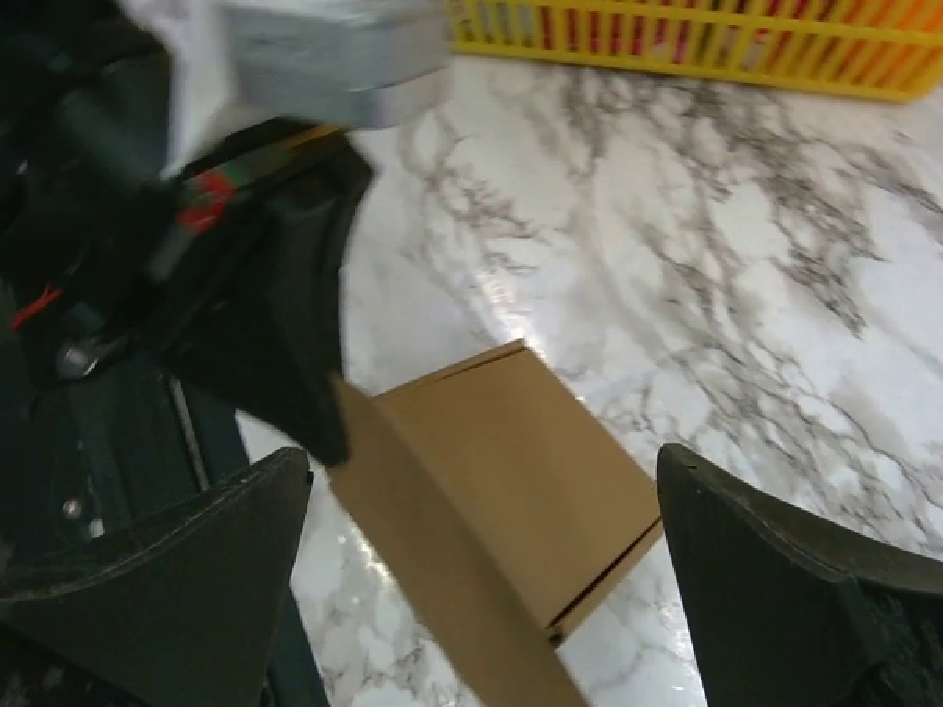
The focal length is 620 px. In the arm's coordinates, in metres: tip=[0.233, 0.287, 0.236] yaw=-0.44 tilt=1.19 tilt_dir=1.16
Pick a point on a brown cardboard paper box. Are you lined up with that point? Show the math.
Brown cardboard paper box: at (502, 507)
Going straight down, the gripper lands at: (504, 503)
Offset right in the image ~ 0.000 m
Offset up in the image ~ -0.001 m
Image right, in the arm's axes = (cos(yaw), sin(yaw)) = (cos(-0.44), sin(-0.44)) = (0.905, -0.426)
Image up, in the arm's axes = (-sin(yaw), cos(yaw)) = (0.426, 0.905)
Move = offset right * image right + offset up * image up = 0.000 * (0.905, -0.426) + (-0.001) * (0.426, 0.905) = (0.000, -0.001) m
Target = tip + move = (0.233, 0.287) + (0.000, -0.001) = (0.233, 0.286) m
Length of the move = sqrt(0.000**2 + (-0.001)**2) = 0.001 m
Lined up (within 0.02 m)? 0.001 < 0.02, so yes
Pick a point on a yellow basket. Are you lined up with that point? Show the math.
Yellow basket: at (860, 47)
Going straight down, the gripper lands at: (504, 503)
Offset right in the image ~ 0.218 m
Offset up in the image ~ 0.284 m
Image right, in the arm's axes = (cos(yaw), sin(yaw)) = (cos(-0.44), sin(-0.44)) = (0.905, -0.426)
Image up, in the arm's axes = (-sin(yaw), cos(yaw)) = (0.426, 0.905)
Move = offset right * image right + offset up * image up = 0.218 * (0.905, -0.426) + 0.284 * (0.426, 0.905) = (0.318, 0.164) m
Target = tip + move = (0.233, 0.287) + (0.318, 0.164) = (0.551, 0.451) m
Length of the move = sqrt(0.318**2 + 0.164**2) = 0.358 m
Lined up (within 0.02 m)? 0.358 >= 0.02, so no
